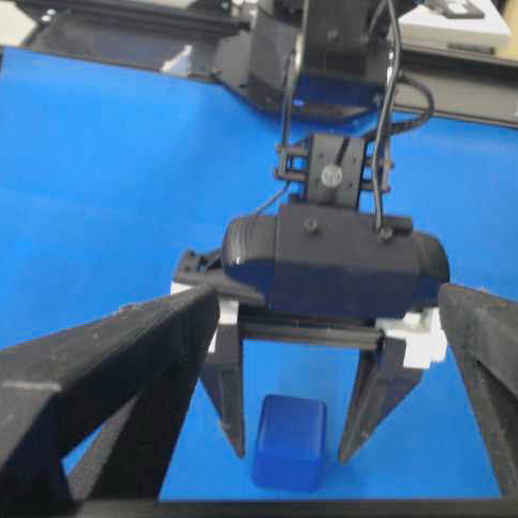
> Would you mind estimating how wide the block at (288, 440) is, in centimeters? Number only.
3.8
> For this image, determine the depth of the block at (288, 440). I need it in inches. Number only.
15.6
